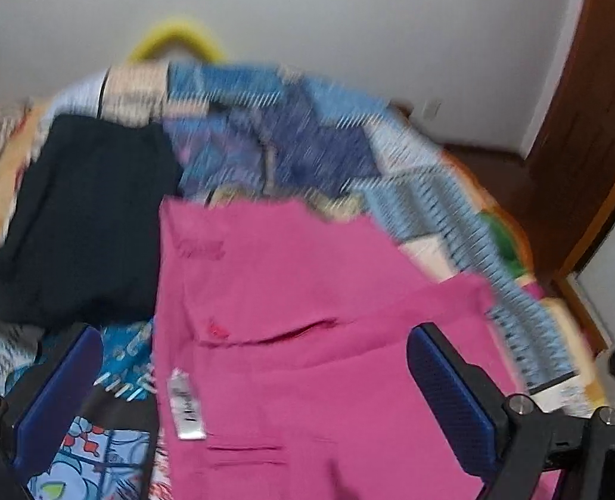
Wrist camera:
- how far away is point x=370, y=455 from the camera in this shot
Tell me briefly.
- Relative to the camera, point x=370, y=455 sits at a depth of 0.22 metres.
- What distance is point x=119, y=109 from the camera at? Tell me briefly.
- From the viewpoint of this photo, point x=119, y=109 is 0.59 metres away.
- camera to point x=276, y=453 distance pls
Tell me briefly.
- Along the camera's viewing axis, point x=276, y=453 is 0.21 metres out.
- Could you estimate how far point x=113, y=179 is from the camera? Tell me briefly.
- The estimated depth of point x=113, y=179 from the camera is 0.40 metres.
- What is the direct line distance between point x=113, y=179 and point x=370, y=455? Tell me briefly.
- Going straight from point x=113, y=179 to point x=370, y=455 covers 0.40 metres.
- What depth does the camera see point x=418, y=39 at? Tell me briefly.
- Point x=418, y=39 lies at roughly 1.47 metres from the camera.
- For this image, determine the depth of point x=68, y=16. Tell me briefly.
- Along the camera's viewing axis, point x=68, y=16 is 1.00 metres out.
- Estimate the camera's range to point x=225, y=417. Tell me briefly.
- The range from the camera to point x=225, y=417 is 0.22 metres.
